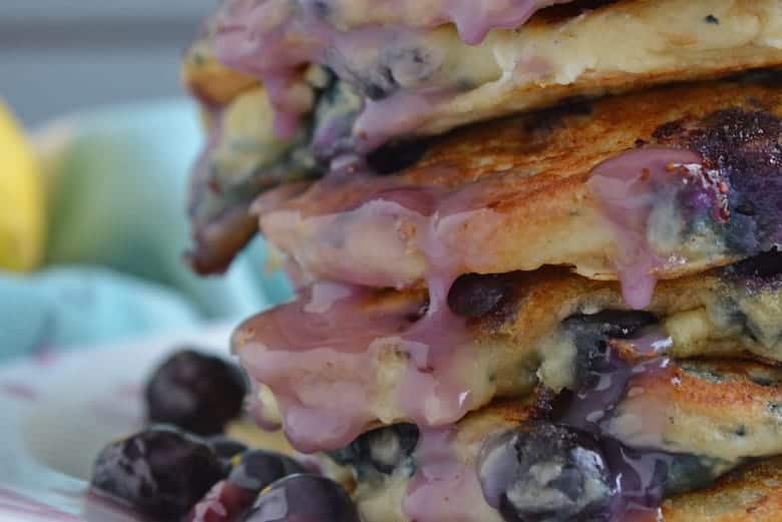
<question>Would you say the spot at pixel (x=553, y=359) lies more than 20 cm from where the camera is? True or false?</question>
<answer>false</answer>
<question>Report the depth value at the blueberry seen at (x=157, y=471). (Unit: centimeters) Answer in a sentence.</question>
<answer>The camera's distance to the blueberry seen at (x=157, y=471) comes out to 17.8 cm.</answer>
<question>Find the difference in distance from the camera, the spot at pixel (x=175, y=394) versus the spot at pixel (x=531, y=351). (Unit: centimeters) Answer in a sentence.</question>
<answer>In this image, the spot at pixel (x=175, y=394) is behind the spot at pixel (x=531, y=351) by roughly 6.4 cm.</answer>
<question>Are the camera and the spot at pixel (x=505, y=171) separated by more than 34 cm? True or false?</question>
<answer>false</answer>
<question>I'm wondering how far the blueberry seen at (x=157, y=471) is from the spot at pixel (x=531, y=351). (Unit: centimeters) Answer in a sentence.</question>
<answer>Measured point to point, the spot at pixel (x=531, y=351) and the blueberry seen at (x=157, y=471) are 4.4 cm apart.</answer>
